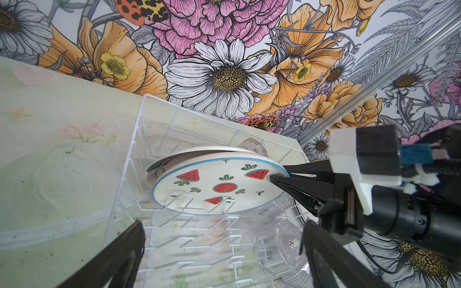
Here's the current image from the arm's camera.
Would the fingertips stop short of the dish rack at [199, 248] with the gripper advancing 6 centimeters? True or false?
True

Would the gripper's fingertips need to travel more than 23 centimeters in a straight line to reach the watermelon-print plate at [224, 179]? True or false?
False

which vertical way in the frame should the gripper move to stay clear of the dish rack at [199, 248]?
Up

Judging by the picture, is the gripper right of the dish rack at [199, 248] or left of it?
Right

